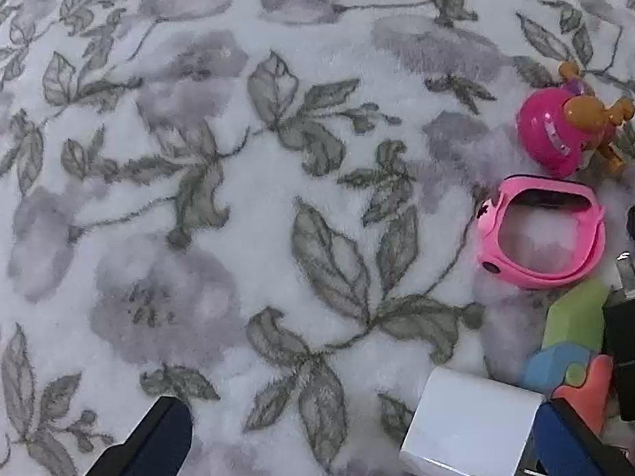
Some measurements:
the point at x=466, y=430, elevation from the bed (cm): 3.0
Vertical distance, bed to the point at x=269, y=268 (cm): 0.0
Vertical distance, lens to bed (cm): 16.9
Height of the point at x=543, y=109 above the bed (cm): 3.4
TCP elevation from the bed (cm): 3.5
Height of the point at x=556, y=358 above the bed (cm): 1.6
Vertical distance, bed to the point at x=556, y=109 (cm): 3.7
